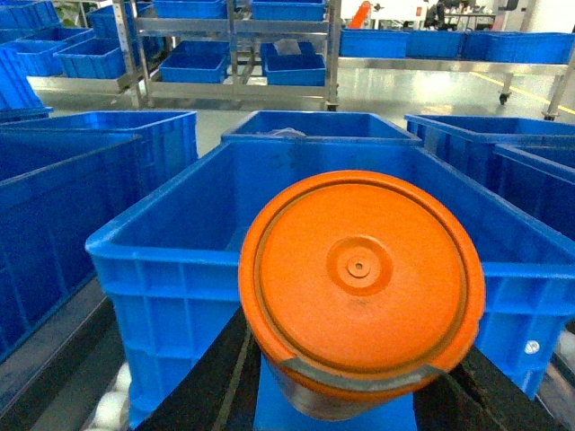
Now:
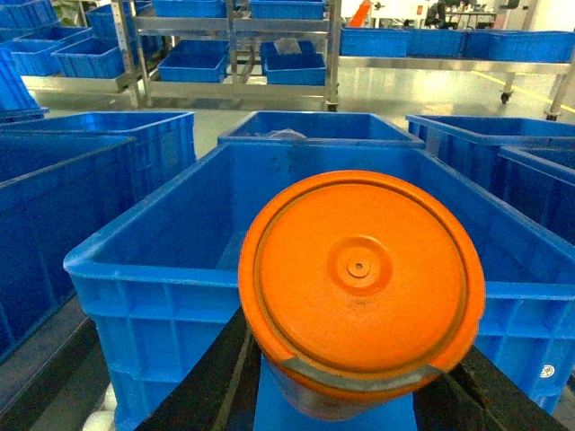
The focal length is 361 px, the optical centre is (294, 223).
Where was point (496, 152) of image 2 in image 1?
[491, 149]
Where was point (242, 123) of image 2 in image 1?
[243, 122]
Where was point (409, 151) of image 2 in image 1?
[407, 148]
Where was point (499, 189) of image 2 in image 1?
[495, 184]
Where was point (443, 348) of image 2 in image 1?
on the gripper
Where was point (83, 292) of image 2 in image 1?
[103, 272]
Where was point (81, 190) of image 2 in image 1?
[90, 185]
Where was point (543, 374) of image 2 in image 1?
[528, 350]
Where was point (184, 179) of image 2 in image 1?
[191, 173]
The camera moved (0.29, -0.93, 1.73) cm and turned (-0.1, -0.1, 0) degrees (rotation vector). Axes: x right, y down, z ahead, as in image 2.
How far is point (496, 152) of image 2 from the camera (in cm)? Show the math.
In image 1: (491, 149)
Lens distortion: small
Corrected for the turn = (491, 149) rotated by (0.1, 0.1, 0) degrees = (492, 148)
Parallax in x = 492 - 496 = -4 px, too small to triangulate
Depth by eye ≈ 61.5 cm
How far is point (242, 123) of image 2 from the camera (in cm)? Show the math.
In image 1: (243, 122)
Lens distortion: small
Corrected for the turn = (243, 122) rotated by (0.1, 0.1, 0) degrees = (244, 121)
Parallax in x = 244 - 242 = 2 px, too small to triangulate
Depth by eye ≈ 77.5 cm
